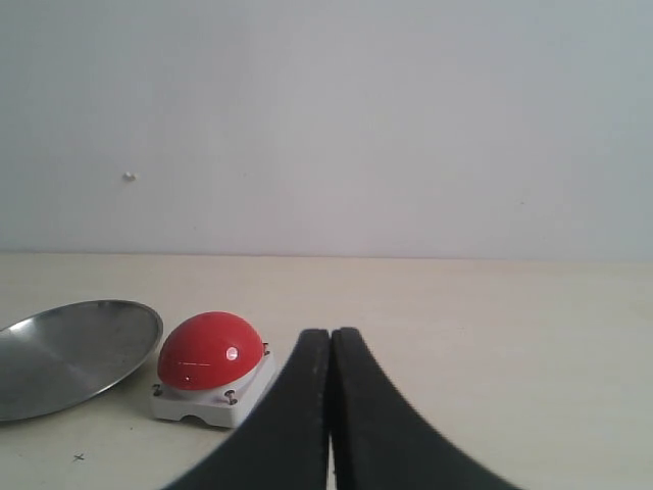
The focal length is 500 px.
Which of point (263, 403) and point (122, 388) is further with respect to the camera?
point (122, 388)

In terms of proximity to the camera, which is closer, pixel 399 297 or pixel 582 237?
pixel 399 297

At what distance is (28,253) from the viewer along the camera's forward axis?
0.82 m

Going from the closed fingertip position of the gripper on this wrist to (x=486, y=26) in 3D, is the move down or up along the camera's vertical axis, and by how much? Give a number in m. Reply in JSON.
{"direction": "up", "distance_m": 0.263}

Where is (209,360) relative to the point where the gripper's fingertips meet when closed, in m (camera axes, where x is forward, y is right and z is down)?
(0.298, -0.097, 0.078)

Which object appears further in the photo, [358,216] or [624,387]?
[358,216]

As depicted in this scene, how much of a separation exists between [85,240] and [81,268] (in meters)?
0.07

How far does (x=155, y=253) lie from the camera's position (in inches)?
31.03

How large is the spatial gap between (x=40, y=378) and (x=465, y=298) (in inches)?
18.15

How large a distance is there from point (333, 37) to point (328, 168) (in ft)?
0.55

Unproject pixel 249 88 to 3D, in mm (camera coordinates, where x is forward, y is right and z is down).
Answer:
(659, -98, -179)

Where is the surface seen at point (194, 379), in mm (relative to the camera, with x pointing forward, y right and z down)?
(413, -107, 126)

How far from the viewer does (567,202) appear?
2.117 ft

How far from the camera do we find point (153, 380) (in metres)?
0.48

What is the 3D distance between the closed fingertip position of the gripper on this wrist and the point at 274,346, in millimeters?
420

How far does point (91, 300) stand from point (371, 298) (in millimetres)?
364

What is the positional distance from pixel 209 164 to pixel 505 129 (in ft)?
1.30

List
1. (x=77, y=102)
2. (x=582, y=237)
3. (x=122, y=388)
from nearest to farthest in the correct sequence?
(x=122, y=388) < (x=582, y=237) < (x=77, y=102)

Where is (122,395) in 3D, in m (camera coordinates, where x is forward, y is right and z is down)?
(0.469, -0.186, 0.157)

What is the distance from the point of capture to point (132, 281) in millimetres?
700

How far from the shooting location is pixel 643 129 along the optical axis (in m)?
0.60

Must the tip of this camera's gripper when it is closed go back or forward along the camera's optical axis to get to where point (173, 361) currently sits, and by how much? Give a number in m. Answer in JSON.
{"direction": "forward", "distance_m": 0.305}

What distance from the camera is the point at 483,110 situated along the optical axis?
2.032ft

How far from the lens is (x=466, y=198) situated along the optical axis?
2.185 ft

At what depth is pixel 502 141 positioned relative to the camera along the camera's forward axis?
629mm

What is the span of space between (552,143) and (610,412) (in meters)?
0.33

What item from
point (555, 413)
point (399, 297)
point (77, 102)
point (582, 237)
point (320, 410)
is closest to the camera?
point (320, 410)
